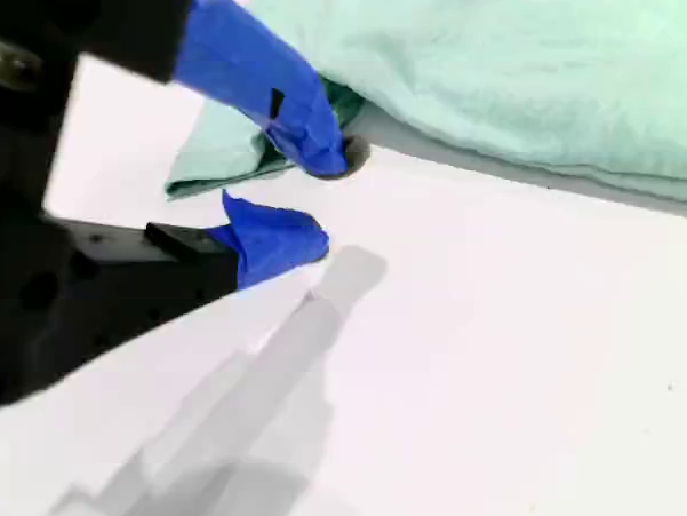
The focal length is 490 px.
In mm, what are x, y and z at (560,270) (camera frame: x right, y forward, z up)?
(57, 127, -4)

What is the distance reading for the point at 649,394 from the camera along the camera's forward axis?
0.10 m

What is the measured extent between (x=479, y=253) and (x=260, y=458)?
84 millimetres

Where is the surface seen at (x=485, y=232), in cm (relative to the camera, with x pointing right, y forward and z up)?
(4.2, 14.5, 0.8)

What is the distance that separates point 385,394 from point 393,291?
3.4 cm

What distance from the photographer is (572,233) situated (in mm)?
133

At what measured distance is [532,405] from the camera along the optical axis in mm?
109

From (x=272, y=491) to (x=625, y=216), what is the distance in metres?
0.12

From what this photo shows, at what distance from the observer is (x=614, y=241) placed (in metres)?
0.13

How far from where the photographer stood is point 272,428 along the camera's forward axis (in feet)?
0.43

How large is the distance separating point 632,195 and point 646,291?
34 millimetres

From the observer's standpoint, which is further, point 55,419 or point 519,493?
point 55,419

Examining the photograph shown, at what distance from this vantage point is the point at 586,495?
95mm

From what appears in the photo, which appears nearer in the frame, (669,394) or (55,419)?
(669,394)

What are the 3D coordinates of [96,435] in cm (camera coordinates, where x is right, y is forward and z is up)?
(-7.4, 15.6, -5.9)

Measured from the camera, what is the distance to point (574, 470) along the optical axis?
0.10 meters

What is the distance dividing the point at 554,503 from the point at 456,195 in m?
0.10

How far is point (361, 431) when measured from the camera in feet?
0.40

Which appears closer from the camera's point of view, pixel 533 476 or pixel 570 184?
pixel 533 476

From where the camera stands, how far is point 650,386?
4.03 inches

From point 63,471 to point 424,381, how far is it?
0.360 ft
